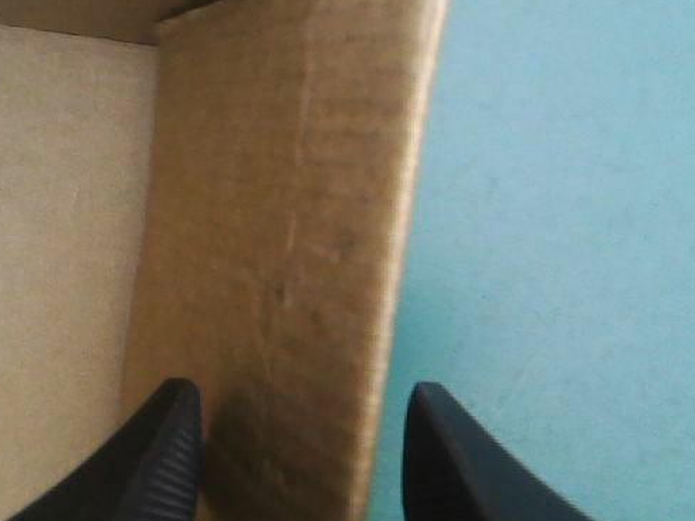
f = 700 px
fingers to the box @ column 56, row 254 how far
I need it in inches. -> 4.0
